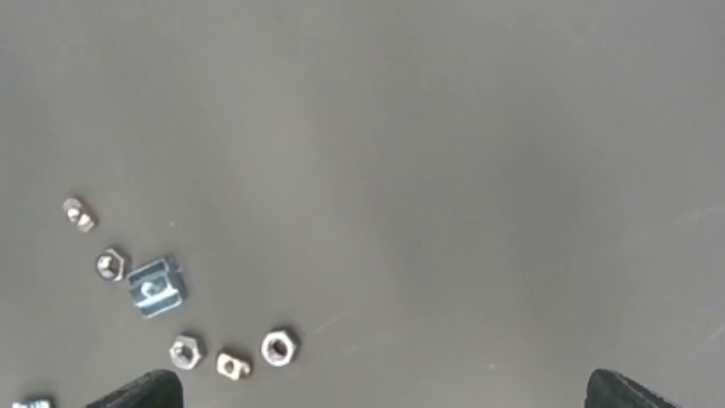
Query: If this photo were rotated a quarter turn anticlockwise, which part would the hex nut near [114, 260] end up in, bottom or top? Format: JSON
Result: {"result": "bottom"}
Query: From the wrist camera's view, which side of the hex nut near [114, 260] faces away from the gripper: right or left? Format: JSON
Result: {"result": "left"}
